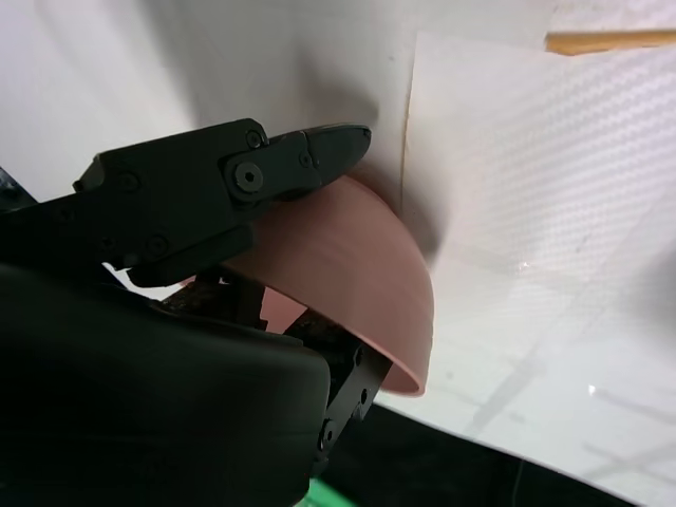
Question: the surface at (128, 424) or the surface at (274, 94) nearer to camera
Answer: The surface at (128, 424).

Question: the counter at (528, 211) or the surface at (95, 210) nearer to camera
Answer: The surface at (95, 210).

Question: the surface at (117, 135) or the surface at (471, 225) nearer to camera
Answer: The surface at (471, 225).

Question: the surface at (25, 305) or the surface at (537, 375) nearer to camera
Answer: The surface at (25, 305).

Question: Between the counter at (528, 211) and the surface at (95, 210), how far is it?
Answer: About 4.9 inches.

